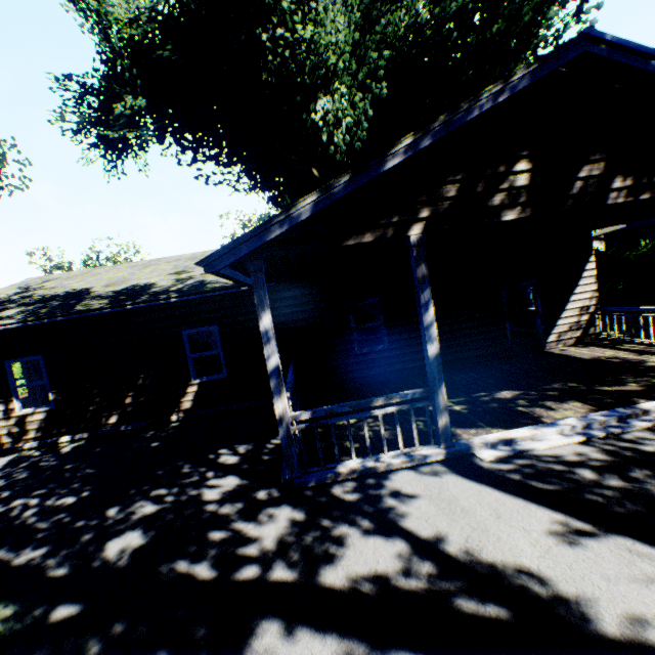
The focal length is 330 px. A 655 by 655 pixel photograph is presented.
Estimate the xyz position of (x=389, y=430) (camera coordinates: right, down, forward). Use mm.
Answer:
(1230, 2044, 6508)

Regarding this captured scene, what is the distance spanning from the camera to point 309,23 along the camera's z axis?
1172 centimetres

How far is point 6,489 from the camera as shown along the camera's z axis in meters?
7.02

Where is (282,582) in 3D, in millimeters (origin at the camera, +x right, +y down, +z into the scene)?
(-470, 2697, 3459)

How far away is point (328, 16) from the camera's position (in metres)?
11.8

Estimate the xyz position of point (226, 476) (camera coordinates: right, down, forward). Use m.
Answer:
(-1.84, 2.72, 5.97)

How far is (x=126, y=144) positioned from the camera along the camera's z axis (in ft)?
57.1

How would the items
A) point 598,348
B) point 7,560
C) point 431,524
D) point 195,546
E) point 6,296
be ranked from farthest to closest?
point 6,296 → point 598,348 → point 7,560 → point 195,546 → point 431,524

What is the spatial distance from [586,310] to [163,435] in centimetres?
1346

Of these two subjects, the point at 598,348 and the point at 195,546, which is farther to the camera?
the point at 598,348

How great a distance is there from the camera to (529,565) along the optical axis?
318cm

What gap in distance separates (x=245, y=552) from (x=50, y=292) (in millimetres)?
11289

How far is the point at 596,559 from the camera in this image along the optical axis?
3127mm

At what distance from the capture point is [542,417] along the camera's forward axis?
19.6 feet

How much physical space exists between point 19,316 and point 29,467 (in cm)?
380

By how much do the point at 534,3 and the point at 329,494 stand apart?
55.3ft

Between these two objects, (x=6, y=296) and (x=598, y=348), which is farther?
(x=6, y=296)

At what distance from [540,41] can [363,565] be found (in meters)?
17.9

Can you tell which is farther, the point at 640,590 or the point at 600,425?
the point at 600,425

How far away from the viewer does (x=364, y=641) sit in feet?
8.99

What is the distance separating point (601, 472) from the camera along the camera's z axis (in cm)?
436

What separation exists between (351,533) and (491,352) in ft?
27.5

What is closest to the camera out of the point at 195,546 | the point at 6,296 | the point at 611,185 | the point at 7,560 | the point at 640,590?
the point at 640,590
